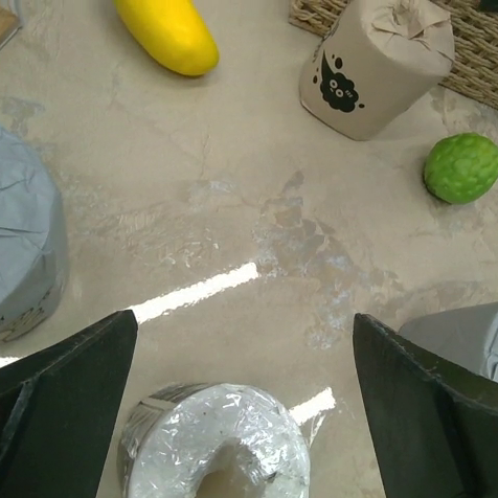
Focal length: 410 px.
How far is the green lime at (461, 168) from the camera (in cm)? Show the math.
Actual size ~ 7.2 cm
Opposite edges: (446, 201), (478, 135)
Apparent size = sqrt((478 - 446)**2 + (201 - 135)**2) = 73 px
Distance = focal length * actual size / apparent size = 410 * 7.2 / 73 = 40.4 cm
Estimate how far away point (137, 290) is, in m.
0.320
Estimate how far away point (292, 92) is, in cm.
43.2
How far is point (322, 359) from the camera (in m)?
0.357
